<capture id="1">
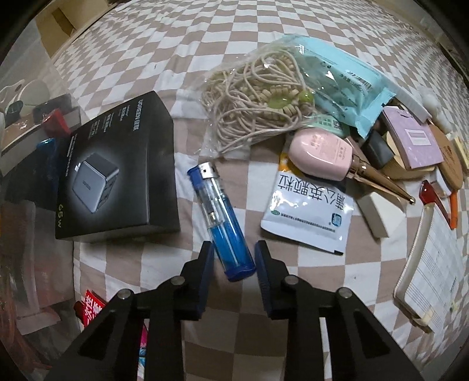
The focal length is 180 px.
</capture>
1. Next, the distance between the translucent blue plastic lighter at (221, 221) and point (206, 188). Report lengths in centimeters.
2.5 cm
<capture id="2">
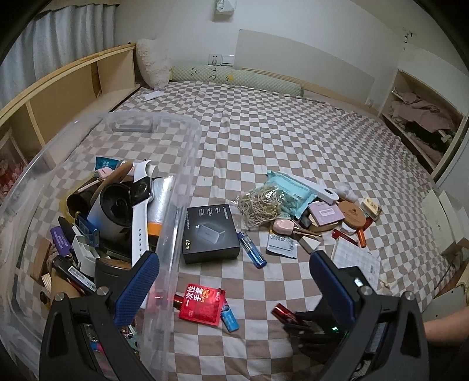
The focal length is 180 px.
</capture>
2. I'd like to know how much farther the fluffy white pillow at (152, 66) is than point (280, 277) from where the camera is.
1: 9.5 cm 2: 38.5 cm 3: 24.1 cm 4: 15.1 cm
2
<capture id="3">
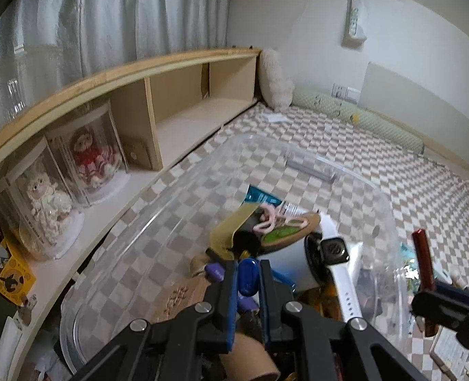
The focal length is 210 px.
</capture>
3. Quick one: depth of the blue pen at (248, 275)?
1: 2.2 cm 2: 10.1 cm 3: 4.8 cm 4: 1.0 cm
2
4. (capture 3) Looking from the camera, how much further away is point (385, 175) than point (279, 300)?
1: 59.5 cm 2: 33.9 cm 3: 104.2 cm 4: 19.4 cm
1
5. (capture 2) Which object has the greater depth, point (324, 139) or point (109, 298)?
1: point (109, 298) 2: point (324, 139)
2
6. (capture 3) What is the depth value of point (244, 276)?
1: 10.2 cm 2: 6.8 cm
1
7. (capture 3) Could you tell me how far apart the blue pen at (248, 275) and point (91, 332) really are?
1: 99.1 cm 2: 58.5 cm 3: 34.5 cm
3
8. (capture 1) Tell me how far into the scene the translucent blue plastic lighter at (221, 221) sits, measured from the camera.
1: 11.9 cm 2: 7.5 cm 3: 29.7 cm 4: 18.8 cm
1
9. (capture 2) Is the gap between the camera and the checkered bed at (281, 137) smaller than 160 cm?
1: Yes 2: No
1
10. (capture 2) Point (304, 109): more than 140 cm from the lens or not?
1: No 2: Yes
1
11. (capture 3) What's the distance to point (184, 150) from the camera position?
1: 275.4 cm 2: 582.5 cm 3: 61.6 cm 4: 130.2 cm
3
